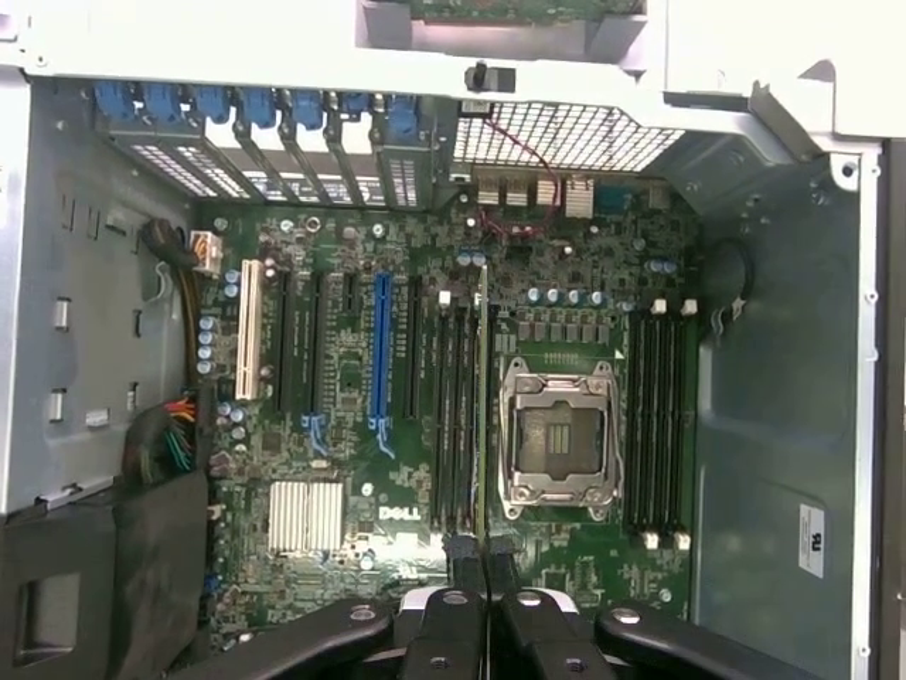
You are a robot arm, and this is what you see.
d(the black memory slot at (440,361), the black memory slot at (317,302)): 3 inches
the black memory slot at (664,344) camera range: 14 inches
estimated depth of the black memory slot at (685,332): 14 inches
